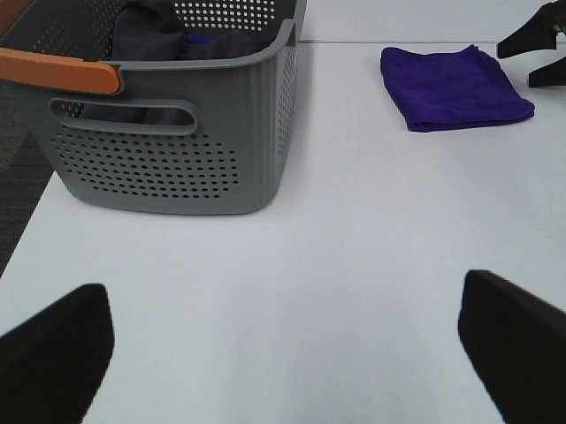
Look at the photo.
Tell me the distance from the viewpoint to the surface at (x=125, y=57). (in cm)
48.3 centimetres

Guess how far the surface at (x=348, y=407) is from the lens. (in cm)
31.6 centimetres

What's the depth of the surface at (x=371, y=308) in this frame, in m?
0.364 metres

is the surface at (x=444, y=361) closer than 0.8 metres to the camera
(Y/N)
Y

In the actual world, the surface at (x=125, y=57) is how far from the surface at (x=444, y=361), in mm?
432 millimetres

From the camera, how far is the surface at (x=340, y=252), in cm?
39.9 centimetres

